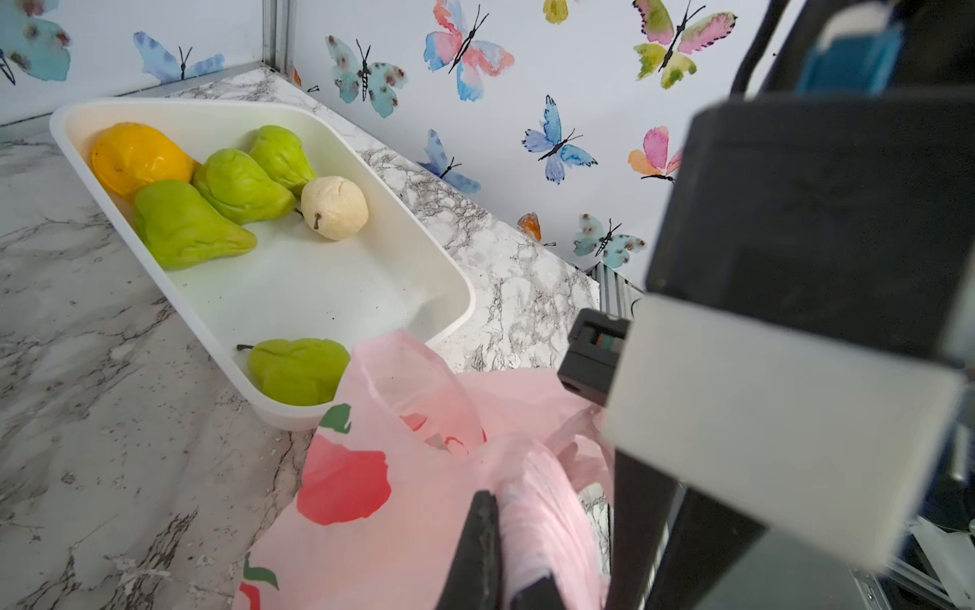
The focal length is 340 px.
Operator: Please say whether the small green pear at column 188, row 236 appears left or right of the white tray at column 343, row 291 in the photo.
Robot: left
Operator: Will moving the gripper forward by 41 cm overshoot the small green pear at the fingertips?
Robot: yes
